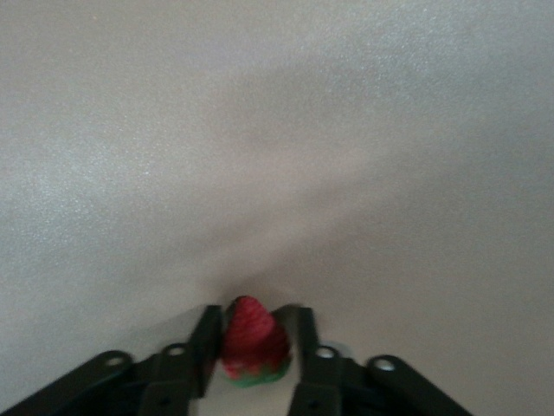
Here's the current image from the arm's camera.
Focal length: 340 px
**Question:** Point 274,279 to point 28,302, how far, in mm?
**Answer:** 114

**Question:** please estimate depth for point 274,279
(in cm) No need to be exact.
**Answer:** 16

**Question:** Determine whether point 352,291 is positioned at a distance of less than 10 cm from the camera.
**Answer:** No

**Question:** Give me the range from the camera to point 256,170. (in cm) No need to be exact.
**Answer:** 15

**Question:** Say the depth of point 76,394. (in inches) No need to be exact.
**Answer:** 4

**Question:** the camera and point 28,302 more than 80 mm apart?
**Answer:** Yes

